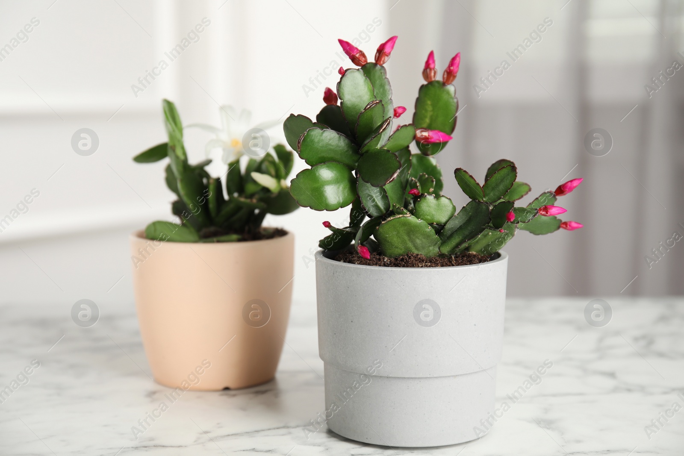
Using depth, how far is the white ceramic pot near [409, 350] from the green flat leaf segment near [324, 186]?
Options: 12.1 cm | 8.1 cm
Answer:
12.1 cm
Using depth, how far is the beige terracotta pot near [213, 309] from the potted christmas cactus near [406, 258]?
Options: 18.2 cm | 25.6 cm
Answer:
18.2 cm
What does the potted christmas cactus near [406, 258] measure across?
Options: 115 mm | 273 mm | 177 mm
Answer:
177 mm
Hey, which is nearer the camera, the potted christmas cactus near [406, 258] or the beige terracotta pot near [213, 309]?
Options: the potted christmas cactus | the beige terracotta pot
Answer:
the potted christmas cactus
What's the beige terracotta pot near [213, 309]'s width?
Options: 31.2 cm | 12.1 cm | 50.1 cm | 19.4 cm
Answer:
12.1 cm
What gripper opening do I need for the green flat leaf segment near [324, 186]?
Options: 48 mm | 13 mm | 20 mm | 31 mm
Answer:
31 mm
